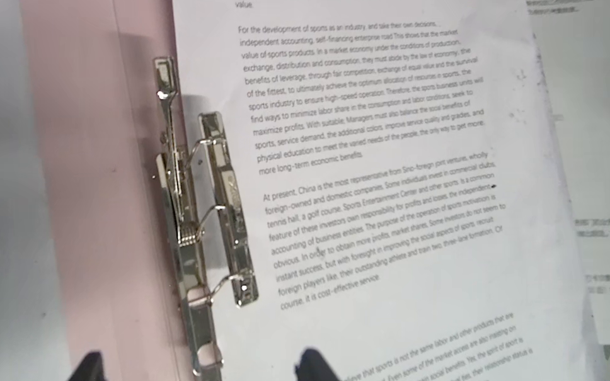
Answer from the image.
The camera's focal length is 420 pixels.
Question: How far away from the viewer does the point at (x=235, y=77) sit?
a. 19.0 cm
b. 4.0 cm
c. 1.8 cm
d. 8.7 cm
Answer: a

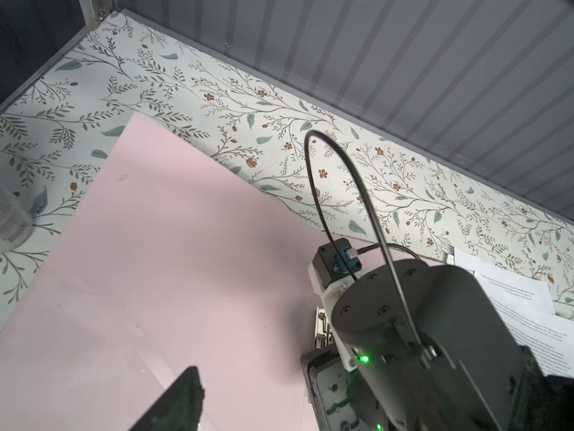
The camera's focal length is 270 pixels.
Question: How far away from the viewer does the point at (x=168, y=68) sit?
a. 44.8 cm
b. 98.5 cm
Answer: a

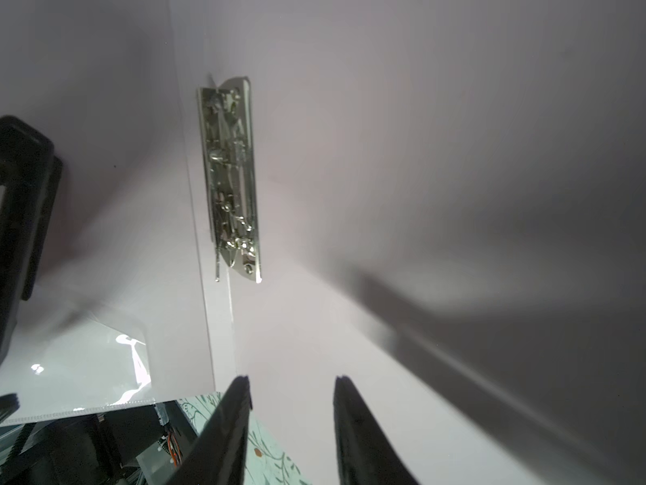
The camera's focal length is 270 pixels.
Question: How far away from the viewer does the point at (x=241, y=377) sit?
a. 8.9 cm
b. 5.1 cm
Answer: a

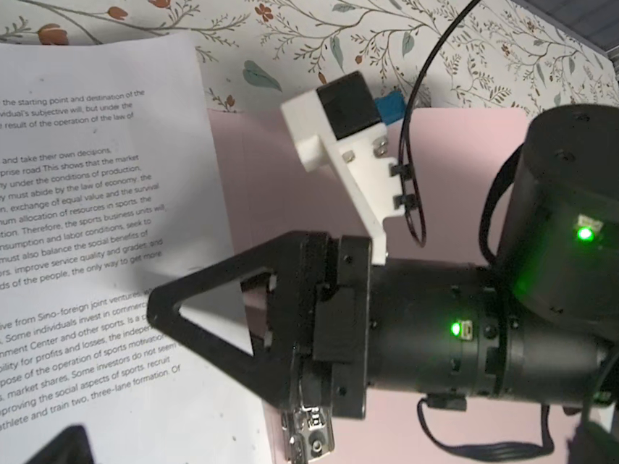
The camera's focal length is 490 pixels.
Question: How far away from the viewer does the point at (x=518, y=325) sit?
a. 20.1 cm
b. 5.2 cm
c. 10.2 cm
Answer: a

